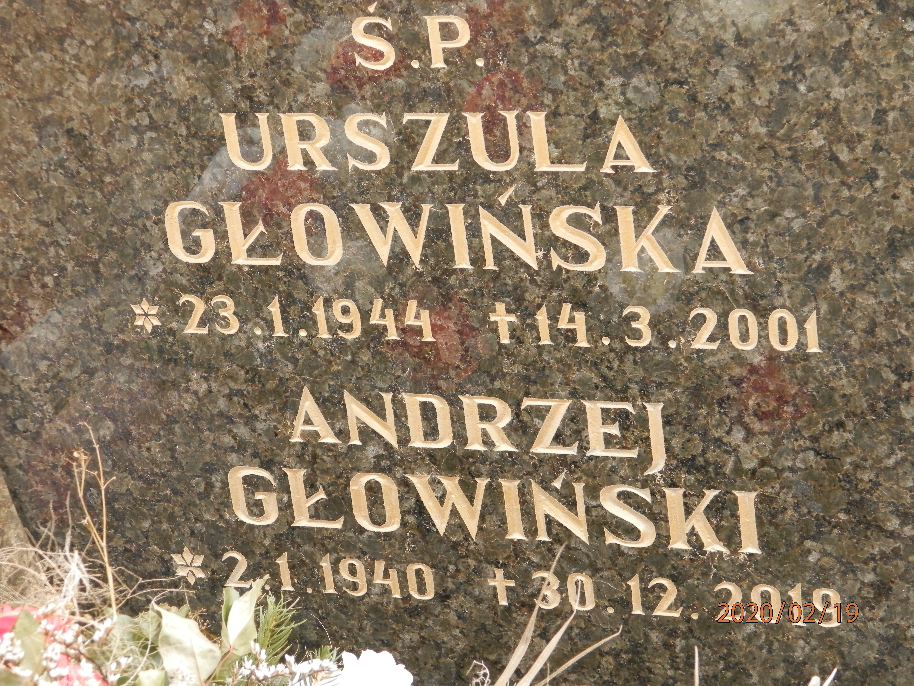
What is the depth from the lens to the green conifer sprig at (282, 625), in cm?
213.0
